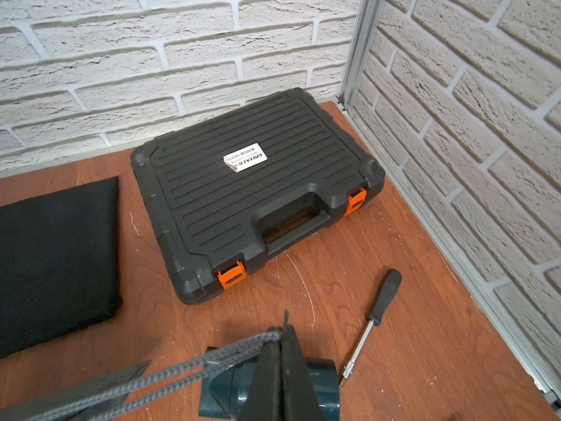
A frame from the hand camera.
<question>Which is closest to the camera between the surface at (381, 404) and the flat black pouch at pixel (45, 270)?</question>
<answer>the surface at (381, 404)</answer>
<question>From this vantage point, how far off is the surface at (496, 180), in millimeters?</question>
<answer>343 millimeters</answer>
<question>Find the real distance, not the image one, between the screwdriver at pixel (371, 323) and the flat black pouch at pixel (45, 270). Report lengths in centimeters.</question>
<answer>50.0 centimeters</answer>
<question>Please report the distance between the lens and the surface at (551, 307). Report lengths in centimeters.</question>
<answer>33.0 centimeters</answer>
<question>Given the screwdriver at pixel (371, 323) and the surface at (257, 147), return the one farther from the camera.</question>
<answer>the surface at (257, 147)</answer>
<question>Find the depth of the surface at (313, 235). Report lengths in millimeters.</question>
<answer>413 millimeters</answer>
